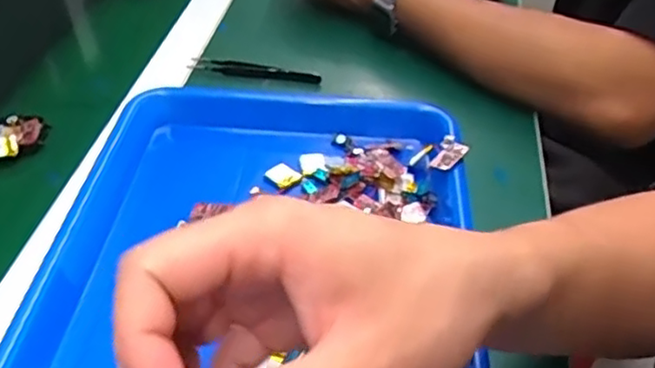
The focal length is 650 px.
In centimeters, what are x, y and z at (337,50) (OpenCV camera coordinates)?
(1.0, -12.7, 62.0)

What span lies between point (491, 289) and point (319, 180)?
25.9cm

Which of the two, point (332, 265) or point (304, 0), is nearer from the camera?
point (332, 265)

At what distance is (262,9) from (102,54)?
0.823 m

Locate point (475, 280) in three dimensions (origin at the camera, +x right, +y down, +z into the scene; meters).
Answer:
(0.047, 0.031, 0.208)

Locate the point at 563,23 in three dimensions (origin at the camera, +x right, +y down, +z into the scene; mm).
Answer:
(186, -127, 514)

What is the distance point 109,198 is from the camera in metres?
0.430

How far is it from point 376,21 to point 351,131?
163 millimetres

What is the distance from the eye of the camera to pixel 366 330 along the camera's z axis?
7.39 inches

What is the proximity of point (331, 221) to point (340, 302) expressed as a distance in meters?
0.025

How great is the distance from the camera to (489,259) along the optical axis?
0.217 meters

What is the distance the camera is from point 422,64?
1.952ft

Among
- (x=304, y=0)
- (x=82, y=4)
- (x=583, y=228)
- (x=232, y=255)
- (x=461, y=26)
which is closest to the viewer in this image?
(x=232, y=255)

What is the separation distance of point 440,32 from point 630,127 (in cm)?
17.6

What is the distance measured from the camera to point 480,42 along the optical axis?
0.538m

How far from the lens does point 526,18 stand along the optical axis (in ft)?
1.699

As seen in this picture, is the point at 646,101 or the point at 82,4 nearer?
the point at 646,101

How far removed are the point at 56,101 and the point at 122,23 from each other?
22.4cm

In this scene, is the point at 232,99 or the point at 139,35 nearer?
the point at 232,99

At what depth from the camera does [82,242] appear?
396 millimetres

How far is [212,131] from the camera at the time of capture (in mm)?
504

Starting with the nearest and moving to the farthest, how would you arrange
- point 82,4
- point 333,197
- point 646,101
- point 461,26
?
1. point 333,197
2. point 646,101
3. point 461,26
4. point 82,4

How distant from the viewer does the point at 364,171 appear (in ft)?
1.497
